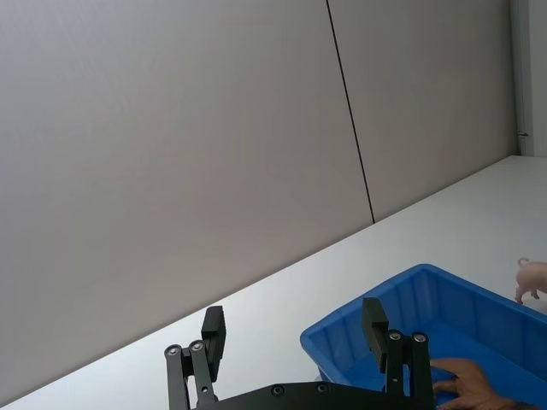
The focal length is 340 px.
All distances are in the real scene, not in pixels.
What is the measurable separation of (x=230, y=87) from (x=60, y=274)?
36.9 cm

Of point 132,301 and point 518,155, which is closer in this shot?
point 132,301

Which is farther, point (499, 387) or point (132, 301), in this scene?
point (132, 301)

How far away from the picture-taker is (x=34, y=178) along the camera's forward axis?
0.439 m

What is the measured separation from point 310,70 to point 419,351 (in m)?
0.513

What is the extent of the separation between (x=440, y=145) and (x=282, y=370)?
569 mm

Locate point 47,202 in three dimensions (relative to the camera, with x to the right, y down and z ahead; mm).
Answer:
(-306, 4, 449)

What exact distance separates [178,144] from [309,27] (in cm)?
29.2

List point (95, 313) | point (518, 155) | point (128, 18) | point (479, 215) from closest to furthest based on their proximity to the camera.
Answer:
point (128, 18)
point (95, 313)
point (479, 215)
point (518, 155)

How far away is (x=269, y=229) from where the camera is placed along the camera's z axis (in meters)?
0.595

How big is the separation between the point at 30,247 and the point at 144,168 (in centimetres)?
18.2

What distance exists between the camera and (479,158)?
2.525 ft

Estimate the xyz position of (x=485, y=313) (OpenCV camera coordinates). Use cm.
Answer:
(20.5, 11.0, 32.5)

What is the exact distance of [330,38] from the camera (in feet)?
1.883

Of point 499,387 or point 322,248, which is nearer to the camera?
point 499,387

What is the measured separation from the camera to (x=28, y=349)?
47.3cm

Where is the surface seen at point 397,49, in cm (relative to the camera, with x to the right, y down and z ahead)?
(22.9, -28.3, 62.8)

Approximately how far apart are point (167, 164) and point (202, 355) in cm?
39.7

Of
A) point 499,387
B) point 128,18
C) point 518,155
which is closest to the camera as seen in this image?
point 499,387

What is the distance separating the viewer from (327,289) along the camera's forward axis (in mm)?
513

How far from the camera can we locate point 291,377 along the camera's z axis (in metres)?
0.381

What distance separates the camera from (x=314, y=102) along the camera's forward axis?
0.586m

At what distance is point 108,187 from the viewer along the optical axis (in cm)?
47.7
